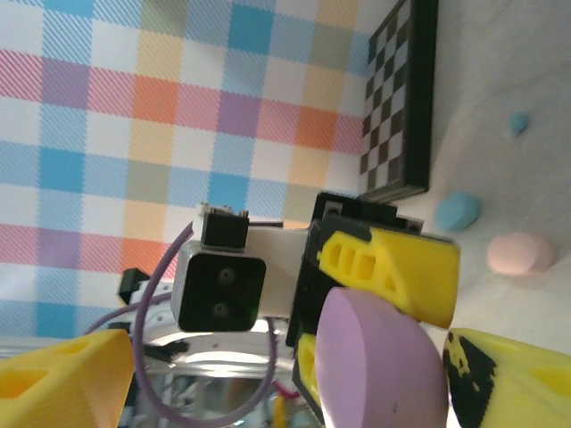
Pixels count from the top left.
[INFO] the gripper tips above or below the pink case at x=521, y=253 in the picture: below
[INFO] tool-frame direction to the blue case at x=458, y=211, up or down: down
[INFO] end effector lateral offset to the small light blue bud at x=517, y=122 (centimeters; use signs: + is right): 25.2
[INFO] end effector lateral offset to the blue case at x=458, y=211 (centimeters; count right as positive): 21.4
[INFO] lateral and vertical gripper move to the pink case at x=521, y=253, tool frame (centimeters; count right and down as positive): [22.5, 10.6]
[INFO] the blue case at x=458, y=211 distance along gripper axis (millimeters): 320
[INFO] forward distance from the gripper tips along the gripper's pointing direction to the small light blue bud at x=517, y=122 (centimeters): 31.3
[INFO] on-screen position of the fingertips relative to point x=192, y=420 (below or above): above
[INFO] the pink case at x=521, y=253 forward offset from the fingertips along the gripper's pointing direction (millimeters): 213
